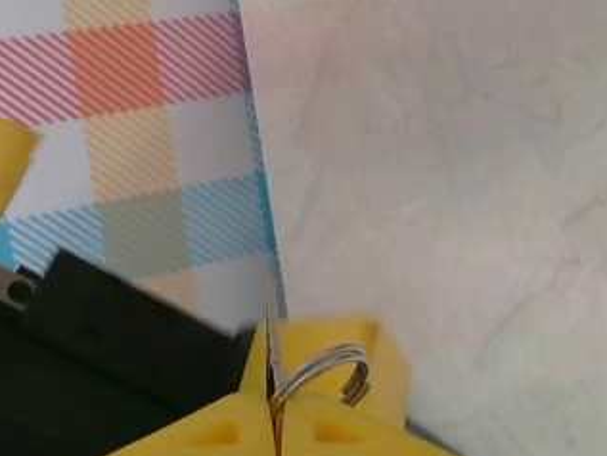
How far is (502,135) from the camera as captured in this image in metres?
0.39

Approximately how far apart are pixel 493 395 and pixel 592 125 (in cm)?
18.9

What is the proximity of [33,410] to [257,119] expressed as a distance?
65.9cm

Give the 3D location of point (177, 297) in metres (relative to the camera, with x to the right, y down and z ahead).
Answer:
(-0.134, 0.072, 0.799)

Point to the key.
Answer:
(318,374)

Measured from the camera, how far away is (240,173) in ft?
2.66

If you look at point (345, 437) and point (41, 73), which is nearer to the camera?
point (345, 437)

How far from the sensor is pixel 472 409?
1.587ft

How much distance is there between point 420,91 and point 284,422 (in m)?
0.39

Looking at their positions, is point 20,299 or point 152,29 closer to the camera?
point 20,299

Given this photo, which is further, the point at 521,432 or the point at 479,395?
the point at 479,395

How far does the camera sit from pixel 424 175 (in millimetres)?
472

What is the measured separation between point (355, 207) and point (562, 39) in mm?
258

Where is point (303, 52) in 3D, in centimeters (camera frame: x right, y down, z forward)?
(0.0, -14.2, 59.9)

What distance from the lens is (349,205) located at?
585 millimetres

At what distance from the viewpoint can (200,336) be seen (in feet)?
0.64

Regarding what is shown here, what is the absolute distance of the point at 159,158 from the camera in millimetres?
773

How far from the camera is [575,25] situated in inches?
12.90
